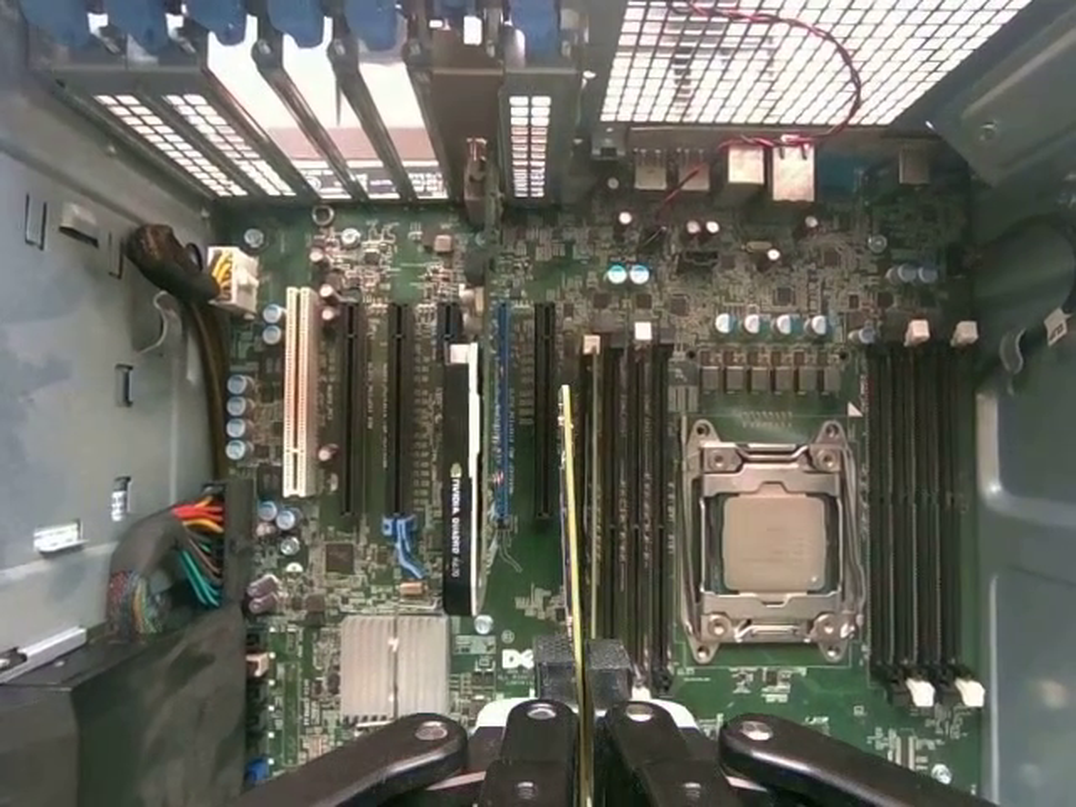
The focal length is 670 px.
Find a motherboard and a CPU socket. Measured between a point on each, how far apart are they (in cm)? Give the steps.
Motherboard: at (723, 340), depth ≈ 28.7 cm
CPU socket: at (767, 545), depth ≈ 27.8 cm
Offset across the image ≈ 8.8 cm
Depth offset = 28.7 - 27.8 = 0.9 cm
Straight-line distance = sqrt(offset across the image^2 + depth offset^2) = sqrt(8.8^2 + 0.9^2) = 8.8 cm
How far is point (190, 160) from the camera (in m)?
0.24
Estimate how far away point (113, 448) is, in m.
0.22
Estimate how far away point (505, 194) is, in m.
0.27
